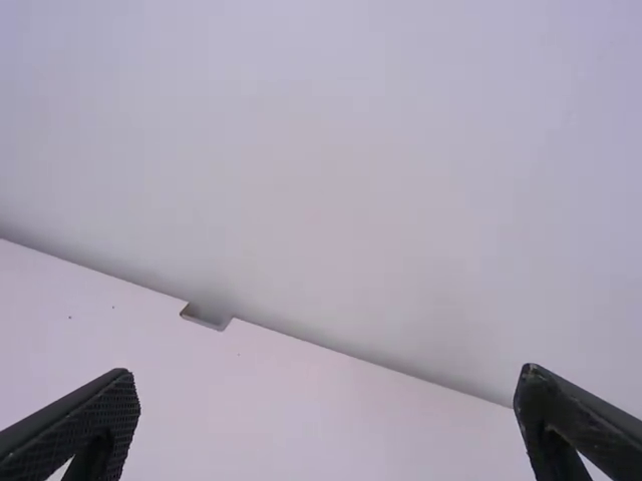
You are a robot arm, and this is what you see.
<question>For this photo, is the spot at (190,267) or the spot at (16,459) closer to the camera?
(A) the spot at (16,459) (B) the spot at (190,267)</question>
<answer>(A) the spot at (16,459)</answer>
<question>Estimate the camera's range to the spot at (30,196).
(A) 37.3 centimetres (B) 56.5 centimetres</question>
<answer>(B) 56.5 centimetres</answer>
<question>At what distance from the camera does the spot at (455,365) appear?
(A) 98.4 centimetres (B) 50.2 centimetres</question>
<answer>(B) 50.2 centimetres</answer>
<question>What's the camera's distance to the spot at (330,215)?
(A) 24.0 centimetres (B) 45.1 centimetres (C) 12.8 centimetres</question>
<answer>(B) 45.1 centimetres</answer>
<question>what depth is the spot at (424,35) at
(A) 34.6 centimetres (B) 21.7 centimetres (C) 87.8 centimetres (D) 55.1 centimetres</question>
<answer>(A) 34.6 centimetres</answer>
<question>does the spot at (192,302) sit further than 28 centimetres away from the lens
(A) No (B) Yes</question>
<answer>(B) Yes</answer>
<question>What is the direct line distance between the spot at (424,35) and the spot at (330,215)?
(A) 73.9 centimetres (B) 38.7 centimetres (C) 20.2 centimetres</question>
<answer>(C) 20.2 centimetres</answer>
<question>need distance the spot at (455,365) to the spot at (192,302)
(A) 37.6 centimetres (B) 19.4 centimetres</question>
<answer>(A) 37.6 centimetres</answer>
